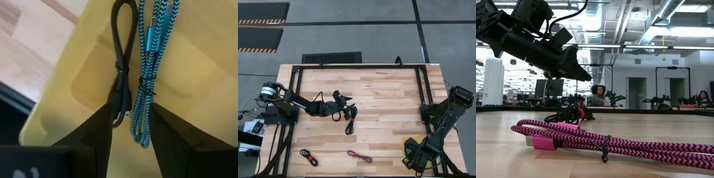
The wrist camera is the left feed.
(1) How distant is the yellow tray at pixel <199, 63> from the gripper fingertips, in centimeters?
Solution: 7.2 cm
